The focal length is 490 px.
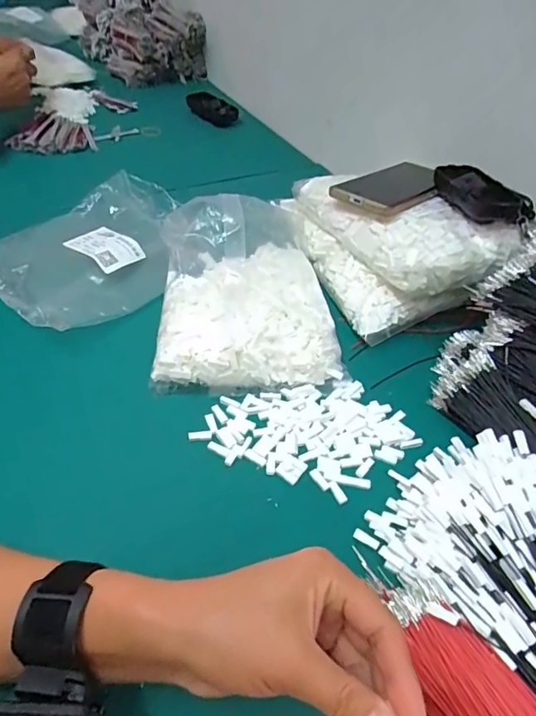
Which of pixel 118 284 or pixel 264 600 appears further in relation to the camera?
pixel 118 284

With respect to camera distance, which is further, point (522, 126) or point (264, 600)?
point (522, 126)

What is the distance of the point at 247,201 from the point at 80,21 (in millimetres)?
986

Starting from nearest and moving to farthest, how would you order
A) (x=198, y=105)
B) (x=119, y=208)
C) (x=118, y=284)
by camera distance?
(x=118, y=284), (x=119, y=208), (x=198, y=105)

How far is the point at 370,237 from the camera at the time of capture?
51.1 cm

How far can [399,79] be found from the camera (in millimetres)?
1534

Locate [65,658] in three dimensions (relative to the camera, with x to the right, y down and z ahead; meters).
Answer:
(-0.100, 0.148, 0.241)

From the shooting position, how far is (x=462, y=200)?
50.3cm

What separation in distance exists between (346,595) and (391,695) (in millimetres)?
44

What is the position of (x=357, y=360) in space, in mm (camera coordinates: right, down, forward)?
(91, 2, 501)

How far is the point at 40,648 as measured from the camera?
0.242 m

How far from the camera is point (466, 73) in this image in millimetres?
1617

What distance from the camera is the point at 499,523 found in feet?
1.125

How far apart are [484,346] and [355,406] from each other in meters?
0.136

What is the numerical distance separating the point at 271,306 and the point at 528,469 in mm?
258

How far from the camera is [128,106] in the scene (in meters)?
0.920

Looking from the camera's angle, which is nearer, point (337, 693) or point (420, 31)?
point (337, 693)

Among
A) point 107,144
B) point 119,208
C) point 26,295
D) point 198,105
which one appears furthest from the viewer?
point 198,105

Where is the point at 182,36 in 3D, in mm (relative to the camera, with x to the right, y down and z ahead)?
(-180, -672, 1026)

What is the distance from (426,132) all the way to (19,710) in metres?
1.836

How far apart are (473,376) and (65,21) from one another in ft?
4.172

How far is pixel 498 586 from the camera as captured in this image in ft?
1.087

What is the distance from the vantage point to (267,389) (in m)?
0.453
